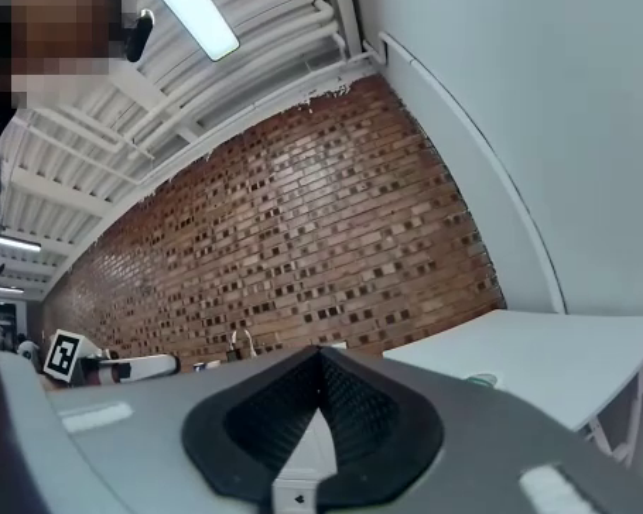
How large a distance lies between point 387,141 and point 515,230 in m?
0.859

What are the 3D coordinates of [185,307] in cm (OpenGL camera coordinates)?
(-97.7, -37.3, -138.7)

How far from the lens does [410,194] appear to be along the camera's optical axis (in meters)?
1.087

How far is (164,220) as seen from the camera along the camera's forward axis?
5.249 feet

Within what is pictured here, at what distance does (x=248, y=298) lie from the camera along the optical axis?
1.255 metres

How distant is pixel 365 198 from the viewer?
3.779ft

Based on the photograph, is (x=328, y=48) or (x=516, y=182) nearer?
(x=516, y=182)

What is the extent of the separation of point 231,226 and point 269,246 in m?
0.345

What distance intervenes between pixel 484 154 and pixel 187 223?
6.205 ft

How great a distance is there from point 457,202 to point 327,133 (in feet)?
2.999

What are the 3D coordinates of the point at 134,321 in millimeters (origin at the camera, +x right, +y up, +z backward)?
(-1679, -606, -1547)

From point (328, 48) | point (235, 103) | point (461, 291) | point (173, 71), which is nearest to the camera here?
point (461, 291)

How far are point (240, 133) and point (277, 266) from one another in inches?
45.49

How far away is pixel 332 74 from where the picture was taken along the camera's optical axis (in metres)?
1.375

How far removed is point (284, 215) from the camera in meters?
1.272

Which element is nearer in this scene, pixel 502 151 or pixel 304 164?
pixel 502 151

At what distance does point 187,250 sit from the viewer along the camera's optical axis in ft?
4.788

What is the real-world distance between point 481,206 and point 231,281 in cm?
145.9

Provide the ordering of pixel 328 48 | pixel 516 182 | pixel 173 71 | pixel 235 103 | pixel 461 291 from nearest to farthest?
pixel 516 182, pixel 461 291, pixel 173 71, pixel 328 48, pixel 235 103

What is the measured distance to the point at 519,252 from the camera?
2.212 feet

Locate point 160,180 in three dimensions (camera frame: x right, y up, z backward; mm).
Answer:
(-1588, 737, -1732)

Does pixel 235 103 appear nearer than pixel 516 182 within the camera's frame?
No

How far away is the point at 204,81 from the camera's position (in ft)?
4.045
